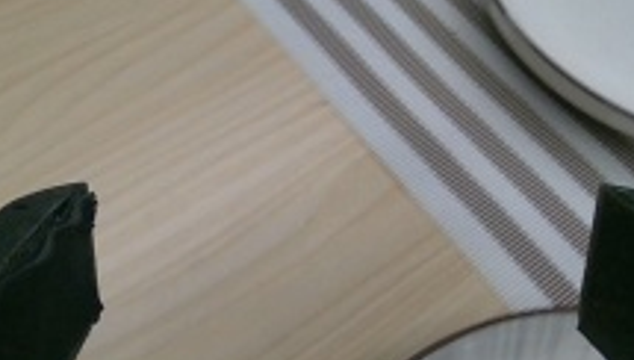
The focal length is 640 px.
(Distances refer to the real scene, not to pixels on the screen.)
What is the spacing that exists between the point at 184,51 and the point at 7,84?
0.07 m

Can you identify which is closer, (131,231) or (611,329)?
(611,329)

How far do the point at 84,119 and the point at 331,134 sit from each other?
0.10 metres

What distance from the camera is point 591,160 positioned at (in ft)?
0.85

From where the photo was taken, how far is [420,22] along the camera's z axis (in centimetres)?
28.9

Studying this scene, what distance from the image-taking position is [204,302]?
0.692 feet

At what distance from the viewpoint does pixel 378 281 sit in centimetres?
22.2

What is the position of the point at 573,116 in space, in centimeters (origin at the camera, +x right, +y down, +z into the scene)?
(10.6, -2.6, 27.1)

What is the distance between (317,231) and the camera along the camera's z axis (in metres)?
0.23

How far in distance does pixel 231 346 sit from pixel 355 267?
5.1cm

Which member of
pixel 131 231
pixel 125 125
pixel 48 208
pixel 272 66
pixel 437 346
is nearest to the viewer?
pixel 48 208

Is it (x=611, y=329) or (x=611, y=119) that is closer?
(x=611, y=329)

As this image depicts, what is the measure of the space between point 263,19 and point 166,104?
0.202ft

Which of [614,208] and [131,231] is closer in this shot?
[614,208]

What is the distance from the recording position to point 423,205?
0.24m

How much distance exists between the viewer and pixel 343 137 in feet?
0.83

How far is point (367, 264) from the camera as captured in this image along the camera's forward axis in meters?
0.23

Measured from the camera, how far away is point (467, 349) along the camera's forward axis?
6.80 inches

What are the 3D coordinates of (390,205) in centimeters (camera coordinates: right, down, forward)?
(2.7, 0.9, 23.9)

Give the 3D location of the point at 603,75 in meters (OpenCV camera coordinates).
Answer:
(0.124, -0.045, 0.286)

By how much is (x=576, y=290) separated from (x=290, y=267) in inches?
4.00

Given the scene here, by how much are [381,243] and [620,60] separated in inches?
5.83

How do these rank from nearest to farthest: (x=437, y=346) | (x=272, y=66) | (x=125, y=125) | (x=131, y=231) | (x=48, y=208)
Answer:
(x=48, y=208) < (x=437, y=346) < (x=131, y=231) < (x=125, y=125) < (x=272, y=66)
